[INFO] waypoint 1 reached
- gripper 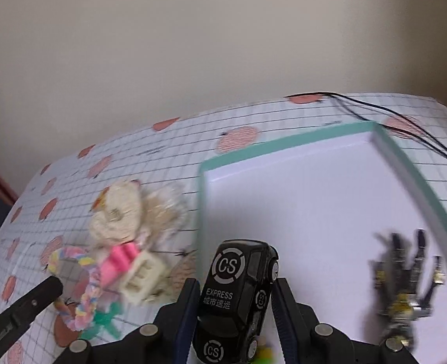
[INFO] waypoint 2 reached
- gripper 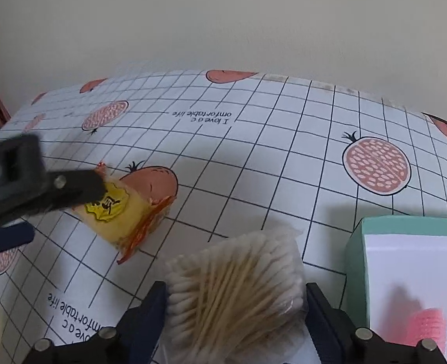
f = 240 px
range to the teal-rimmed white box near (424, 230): 10.2 cm
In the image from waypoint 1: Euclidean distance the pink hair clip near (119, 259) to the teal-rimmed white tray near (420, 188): 30.4 cm
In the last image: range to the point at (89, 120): 29.5 cm
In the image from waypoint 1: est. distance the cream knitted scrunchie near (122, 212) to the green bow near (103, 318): 12.4 cm
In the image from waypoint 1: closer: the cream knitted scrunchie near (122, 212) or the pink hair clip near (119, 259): the pink hair clip
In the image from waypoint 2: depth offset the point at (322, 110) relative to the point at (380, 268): 10.9 cm
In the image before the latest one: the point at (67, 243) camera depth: 33.8 cm
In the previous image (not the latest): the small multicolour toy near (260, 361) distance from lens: 11.8 cm
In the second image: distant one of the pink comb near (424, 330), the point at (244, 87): the point at (244, 87)
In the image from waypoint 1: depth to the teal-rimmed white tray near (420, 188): 17.8 cm
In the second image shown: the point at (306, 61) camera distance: 26.1 cm
